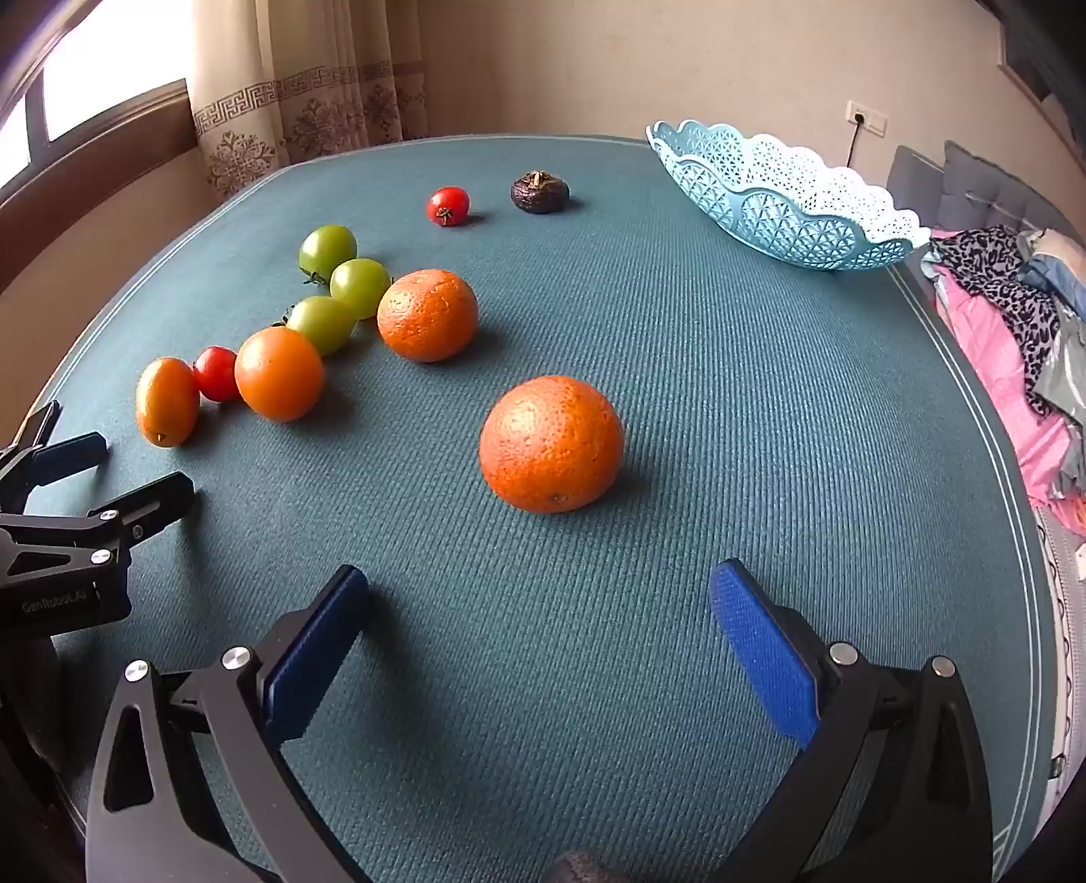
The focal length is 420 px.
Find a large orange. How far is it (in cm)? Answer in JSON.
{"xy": [552, 437], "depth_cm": 9.9}
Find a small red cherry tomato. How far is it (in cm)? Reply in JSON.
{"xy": [446, 206], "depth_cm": 23.2}
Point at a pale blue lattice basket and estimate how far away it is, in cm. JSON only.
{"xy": [805, 212], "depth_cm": 15.1}
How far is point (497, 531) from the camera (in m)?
0.122
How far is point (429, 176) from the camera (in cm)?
32.2
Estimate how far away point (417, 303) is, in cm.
14.2
